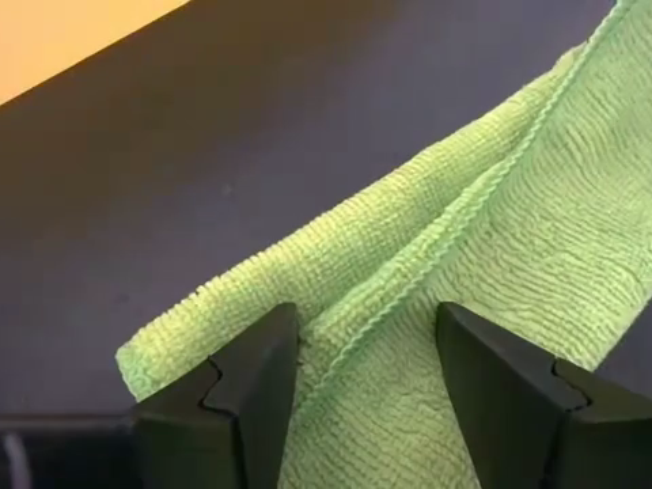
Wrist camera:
In this picture, how far from the camera is the spot at x=439, y=448? (in centimetres) No need to be exact. Reply in plain English.
Somewhere near 11 cm.
depth of the spot at x=90, y=33
(in centimetres) No need to be exact. Reply in plain English.
The camera is 13 cm from the spot at x=90, y=33.
I need to know which of the spot at x=124, y=232 and the spot at x=291, y=82 is farther from the camera. Reply in plain English.
Probably the spot at x=291, y=82.
Which is more close to camera, the spot at x=105, y=432 or the spot at x=277, y=355? Reply in plain English.
The spot at x=105, y=432 is in front.
Any idea how far the spot at x=124, y=232 is from the spot at x=105, y=432? (in centimetres) No need to be exact. Reply in plain English.
It comes to 10 cm.
